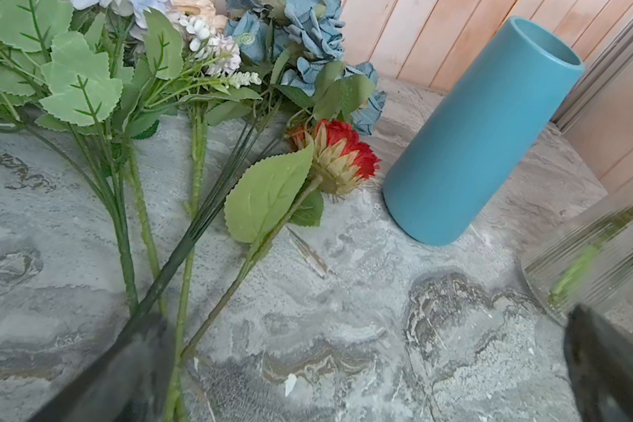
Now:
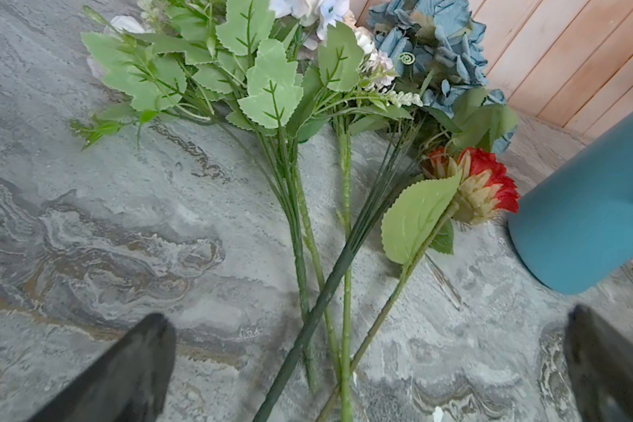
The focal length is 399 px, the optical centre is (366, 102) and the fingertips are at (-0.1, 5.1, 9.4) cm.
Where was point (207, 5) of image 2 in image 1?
out of view
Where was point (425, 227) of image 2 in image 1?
[277, 203]
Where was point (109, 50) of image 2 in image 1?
out of view
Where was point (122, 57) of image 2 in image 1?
out of view
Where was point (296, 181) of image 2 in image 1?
[130, 177]
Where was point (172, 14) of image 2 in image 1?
out of view
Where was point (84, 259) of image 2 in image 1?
out of view
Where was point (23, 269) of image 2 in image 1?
out of view
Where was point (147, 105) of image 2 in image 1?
out of view
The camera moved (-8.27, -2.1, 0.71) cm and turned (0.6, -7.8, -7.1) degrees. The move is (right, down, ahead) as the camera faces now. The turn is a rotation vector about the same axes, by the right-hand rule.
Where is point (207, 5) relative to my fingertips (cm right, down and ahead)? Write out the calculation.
Same point in image 1: out of view, so can't triangulate
Estimated depth ≈ 24.9 cm
Right of the camera ≈ -9.9 cm
Down from the camera ≈ -5.6 cm
Offset = (right, down, depth) - fingertips = (-9.9, -5.6, 24.9) - (-0.1, 5.1, 9.4) = (-9.8, -10.7, 15.5) cm
Between the fingers? no
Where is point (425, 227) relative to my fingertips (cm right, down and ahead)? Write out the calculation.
Same point in image 1: (277, 203)
Lens distortion: small
Without the rotation = (277, 203) rotated by (-0.6, 7.8, 7.1) degrees = (321, 197)
Shift in x = 321 - 425 = -104 px
Pixels from centre = 321 - 366 = -45 px
Depth = (focal length * move right - pixels from centre * move ahead) / shift = (399 * (-8.27) - (-45) * 0.71) / (-104) = (-3299.73 - (-31.95)) / (-104) = -3267.78 / (-104) = 31.4 cm
Right of the camera ≈ 4.6 cm
Down from the camera ≈ 9.2 cm
Offset = (right, down, depth) - fingertips = (4.6, 9.2, 31.4) - (-0.1, 5.1, 9.4) = (4.7, 4.1, 22.0) cm
Between the fingers? no
